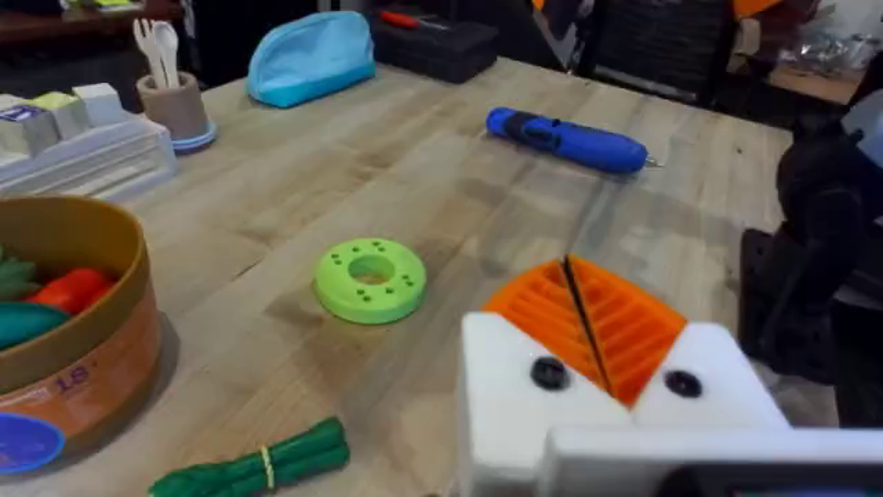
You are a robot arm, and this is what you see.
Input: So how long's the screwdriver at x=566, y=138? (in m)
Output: close to 0.203 m
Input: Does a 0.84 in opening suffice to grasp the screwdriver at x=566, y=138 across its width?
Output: no
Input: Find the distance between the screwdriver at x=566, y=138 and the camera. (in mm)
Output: Estimated at 616 mm.
